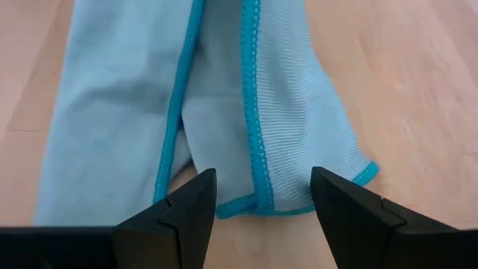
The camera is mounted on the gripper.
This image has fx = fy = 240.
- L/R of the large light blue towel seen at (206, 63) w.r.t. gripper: left
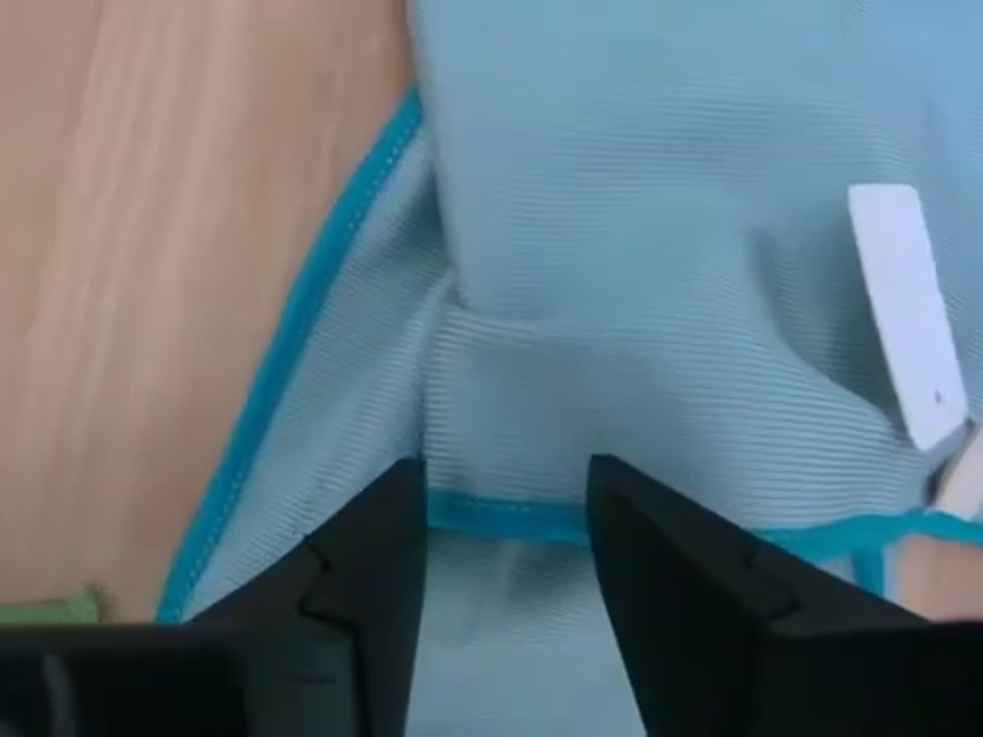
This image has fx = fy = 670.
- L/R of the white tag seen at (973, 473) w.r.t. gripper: right
